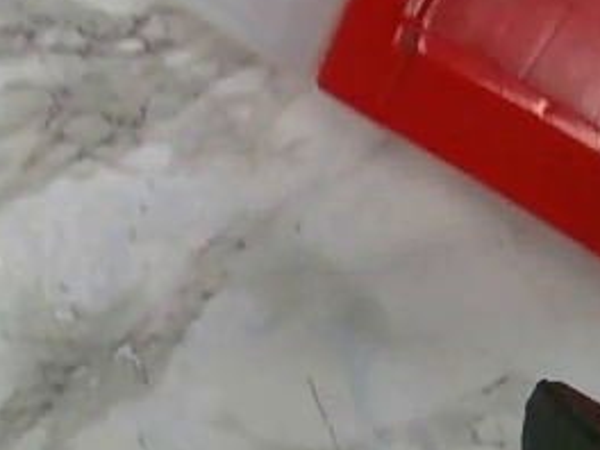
Compute the depth of pixel (10, 405) in camera coordinates.
=> 0.260 m.
closer one? pixel (430, 114) / pixel (114, 19)
=> Pixel (430, 114).
what is distance of pixel (580, 207) to the camera
=> 0.210 m.
Does pixel (498, 210) fall at a range of less than 0.43 m from the camera? (yes/no)
=> Yes.
How far does pixel (148, 201) lie from the point of view of this shot?
=> 0.255 m.
How far is pixel (164, 180) from me, looking through this camera?
=> 0.254 m.
Quick check: how far is pixel (10, 405) from pixel (430, 114)?
=> 0.137 m.
